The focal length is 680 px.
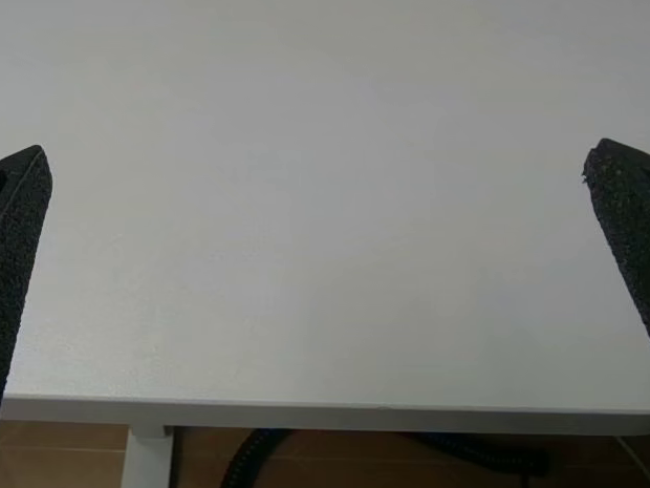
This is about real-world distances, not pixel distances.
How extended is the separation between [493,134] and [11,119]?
0.714 feet

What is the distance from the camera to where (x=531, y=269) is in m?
0.26

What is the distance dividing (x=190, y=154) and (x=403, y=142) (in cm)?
9.4

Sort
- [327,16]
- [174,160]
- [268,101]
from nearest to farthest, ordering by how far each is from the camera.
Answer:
[174,160] → [268,101] → [327,16]

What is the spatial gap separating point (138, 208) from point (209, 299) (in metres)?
0.05

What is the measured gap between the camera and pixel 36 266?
9.67 inches

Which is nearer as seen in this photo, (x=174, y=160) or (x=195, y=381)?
(x=195, y=381)

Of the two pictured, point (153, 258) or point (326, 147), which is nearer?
point (153, 258)

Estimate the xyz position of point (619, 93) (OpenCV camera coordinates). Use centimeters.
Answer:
(14.1, -7.3, 33.3)

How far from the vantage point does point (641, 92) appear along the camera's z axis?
33.4cm

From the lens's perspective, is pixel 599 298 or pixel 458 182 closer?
pixel 599 298

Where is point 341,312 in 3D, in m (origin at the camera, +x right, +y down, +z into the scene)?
(0.005, 0.024, 0.245)

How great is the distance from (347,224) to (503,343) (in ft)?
0.24

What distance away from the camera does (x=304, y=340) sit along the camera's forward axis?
0.779ft

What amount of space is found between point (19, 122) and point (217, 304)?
0.437 ft

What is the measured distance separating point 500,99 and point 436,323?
132 millimetres

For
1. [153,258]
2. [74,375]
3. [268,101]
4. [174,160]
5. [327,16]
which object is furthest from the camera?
[327,16]

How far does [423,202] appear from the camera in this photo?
0.919ft

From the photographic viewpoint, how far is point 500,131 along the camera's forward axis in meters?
0.31

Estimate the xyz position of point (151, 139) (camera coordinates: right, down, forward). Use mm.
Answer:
(-77, -46, 290)

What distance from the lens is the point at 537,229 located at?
0.907 ft

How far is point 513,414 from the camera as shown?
0.23 metres

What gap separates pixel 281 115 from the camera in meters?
0.31
